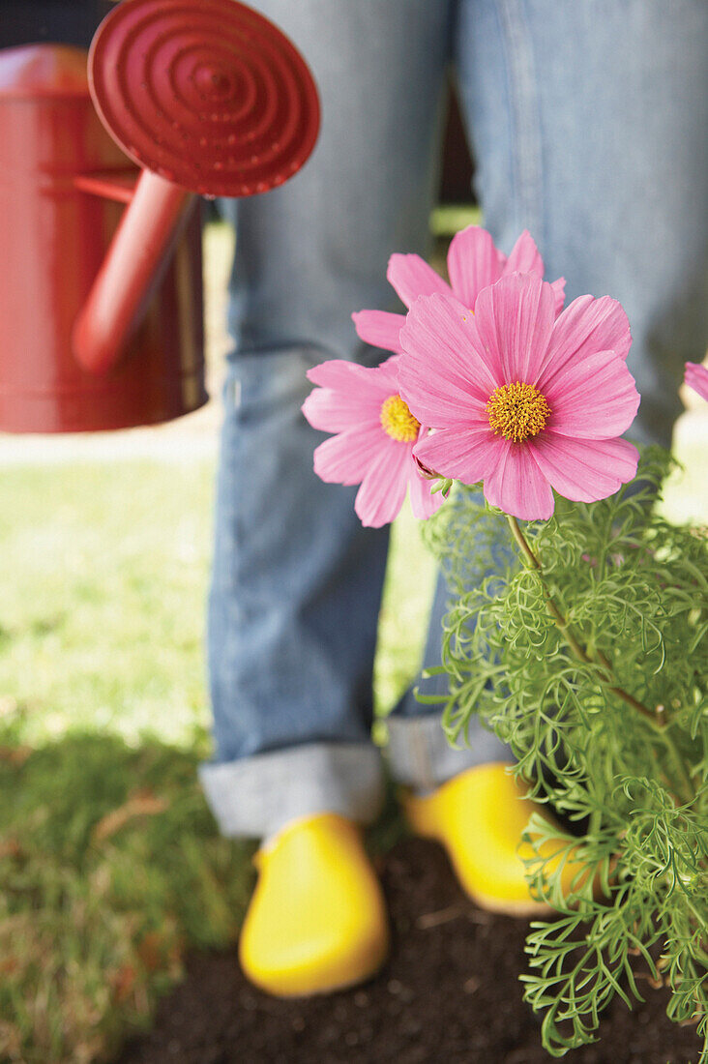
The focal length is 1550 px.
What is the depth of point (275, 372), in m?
1.227
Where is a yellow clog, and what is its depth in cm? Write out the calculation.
Pixel: (485, 837)
Edges: (448, 781), (536, 913)
Size in pixels = sqrt((536 - 448)^2 + (913 - 781)^2) = 159 px
True size ≈ 12.6 cm
Depth = focal length * true size / size in pixels = 1550 * 12.6 / 159 = 122.8 cm
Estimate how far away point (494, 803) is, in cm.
125.0
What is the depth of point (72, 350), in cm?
108.0
